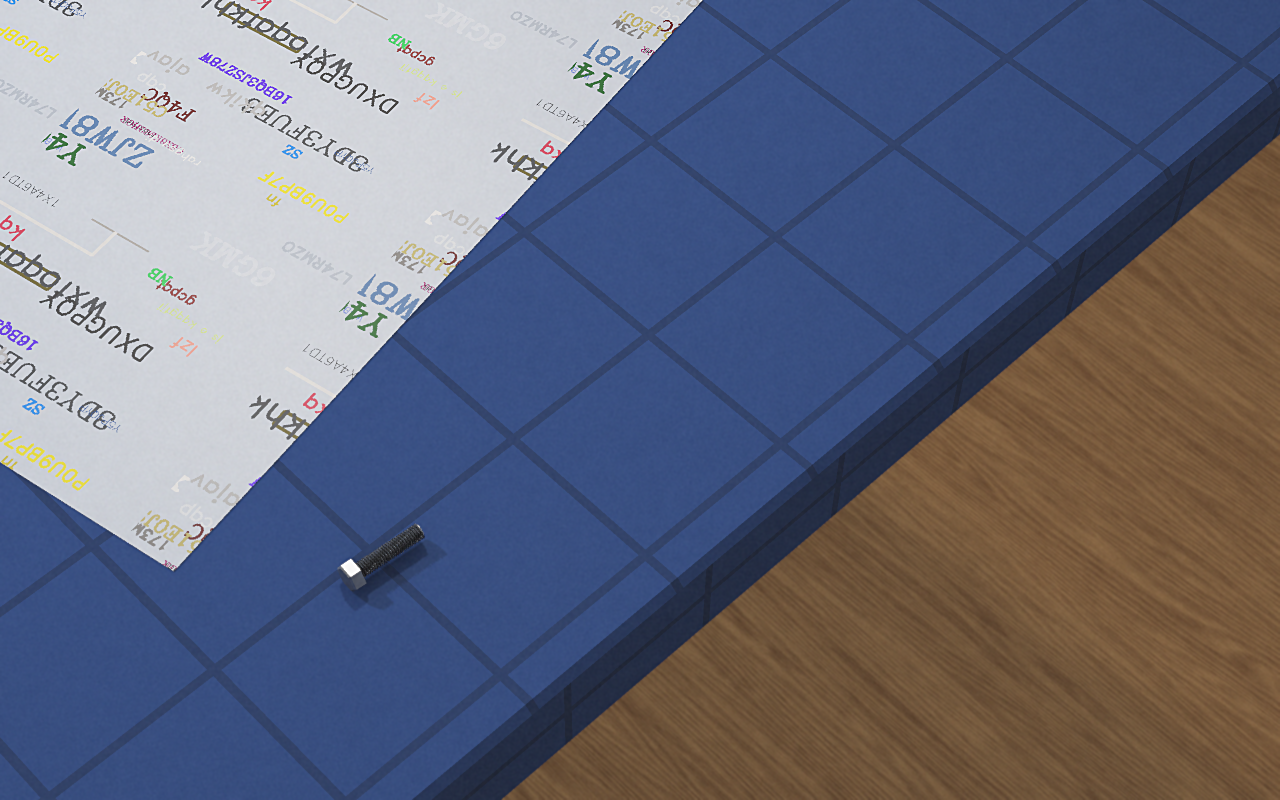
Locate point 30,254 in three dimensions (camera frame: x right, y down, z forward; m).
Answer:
(-0.146, -0.035, 0.566)

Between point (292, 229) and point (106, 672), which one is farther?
point (292, 229)

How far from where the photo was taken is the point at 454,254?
568 millimetres

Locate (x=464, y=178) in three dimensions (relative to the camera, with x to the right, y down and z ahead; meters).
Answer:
(-0.043, -0.055, 0.582)

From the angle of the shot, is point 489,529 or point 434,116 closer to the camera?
point 489,529

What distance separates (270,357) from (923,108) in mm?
177

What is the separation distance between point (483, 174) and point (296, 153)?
0.047 m

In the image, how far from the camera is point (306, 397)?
54.2 centimetres

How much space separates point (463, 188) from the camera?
580mm

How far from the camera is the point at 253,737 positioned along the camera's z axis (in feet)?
1.614

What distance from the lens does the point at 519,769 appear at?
51.2cm

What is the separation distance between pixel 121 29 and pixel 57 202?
59 millimetres

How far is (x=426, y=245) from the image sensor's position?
569 millimetres

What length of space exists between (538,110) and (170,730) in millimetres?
190

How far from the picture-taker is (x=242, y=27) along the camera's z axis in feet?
2.004

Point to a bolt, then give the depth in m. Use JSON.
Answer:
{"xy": [378, 557], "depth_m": 0.512}

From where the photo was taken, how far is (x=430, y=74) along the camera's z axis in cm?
60.2

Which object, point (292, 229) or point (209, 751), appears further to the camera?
point (292, 229)
